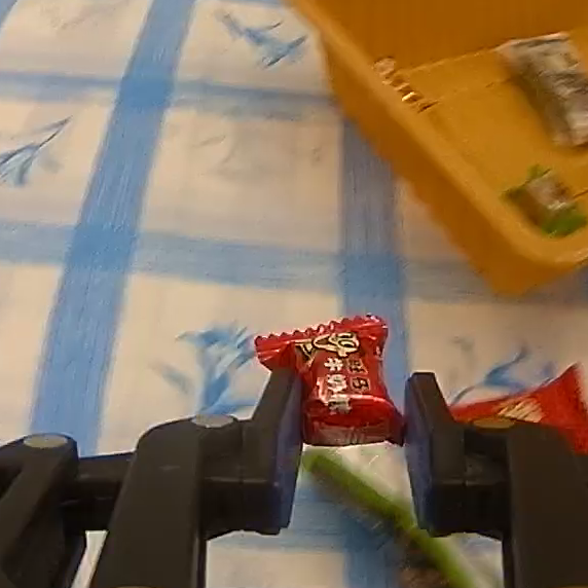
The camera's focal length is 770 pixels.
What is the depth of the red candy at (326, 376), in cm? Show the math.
True span ~ 2.4 cm
Edges: (319, 326), (337, 445)
Apparent span = sqrt((337 - 319)**2 + (445 - 326)**2) = 120 px
Distance from the camera = focal length * true span / apparent span = 770 * 2.4 / 120 = 15.4 cm
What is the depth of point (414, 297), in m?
0.338
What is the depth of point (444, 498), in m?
0.094
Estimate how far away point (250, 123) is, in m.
0.402
